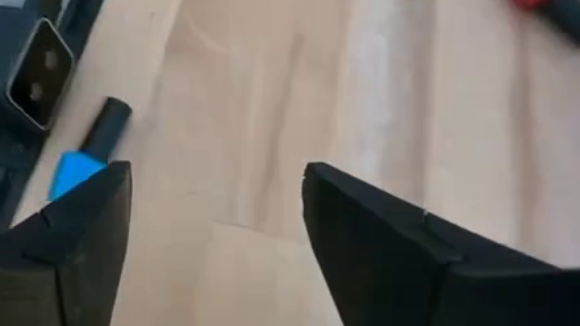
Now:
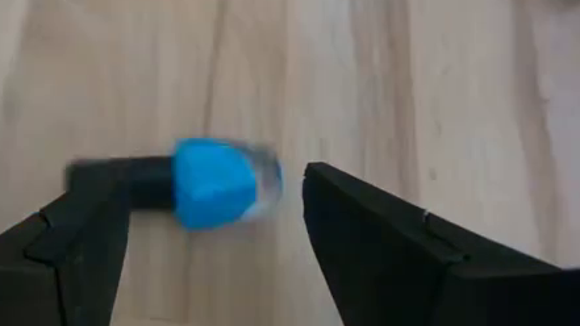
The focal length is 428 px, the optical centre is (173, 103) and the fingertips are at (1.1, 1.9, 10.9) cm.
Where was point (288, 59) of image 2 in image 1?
[341, 79]
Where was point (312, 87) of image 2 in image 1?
[356, 98]
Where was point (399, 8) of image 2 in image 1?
[426, 49]
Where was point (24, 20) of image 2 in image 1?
[168, 41]
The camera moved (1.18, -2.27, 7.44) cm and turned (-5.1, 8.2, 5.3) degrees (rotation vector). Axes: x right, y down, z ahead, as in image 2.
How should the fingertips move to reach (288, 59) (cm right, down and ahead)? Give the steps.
Match in image 1: (341, 79)
Lens distortion: small
Without the rotation = (341, 79) rotated by (5.1, -8.2, -5.3) degrees = (270, 30)
Shift in y = 30 - 59 = -29 px
Pixels from centre = 30 - 103 = -73 px
Depth = (focal length · move down - pixels from centre · move ahead) / shift = (428 · (-2.27) - (-73) · 7.44) / (-29) = (-971.56 - (-543.12)) / (-29) = -428.44 / (-29) = 14.8 cm
Right of the camera = (x - centre x) · depth / focal length = (288 - 173) · 14.8 / 428 = 4.0 cm
Down from the camera = (y - centre y) · depth / focal length = (59 - 103) · 14.8 / 428 = -1.5 cm
Offset = (right, down, depth) - fingertips = (4.0, -1.5, 14.8) - (1.1, 1.9, 10.9) = (2.9, -3.4, 3.9) cm
Would the fingertips close on that exact spot? no
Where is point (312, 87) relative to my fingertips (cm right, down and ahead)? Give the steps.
Match in image 1: (356, 98)
Lens distortion: small
Without the rotation = (356, 98) rotated by (5.1, -8.2, -5.3) degrees = (285, 47)
Shift in y = 47 - 87 = -40 px
Pixels from centre = 47 - 103 = -56 px
Depth = (focal length · move down - pixels from centre · move ahead) / shift = (428 · (-2.27) - (-56) · 7.44) / (-40) = (-971.56 - (-416.64)) / (-40) = -554.92 / (-40) = 13.9 cm
Right of the camera = (x - centre x) · depth / focal length = (312 - 173) · 13.9 / 428 = 4.5 cm
Down from the camera = (y - centre y) · depth / focal length = (87 - 103) · 13.9 / 428 = -0.5 cm
Offset = (right, down, depth) - fingertips = (4.5, -0.5, 13.9) - (1.1, 1.9, 10.9) = (3.4, -2.4, 3.0) cm
Would the fingertips close on that exact spot? no
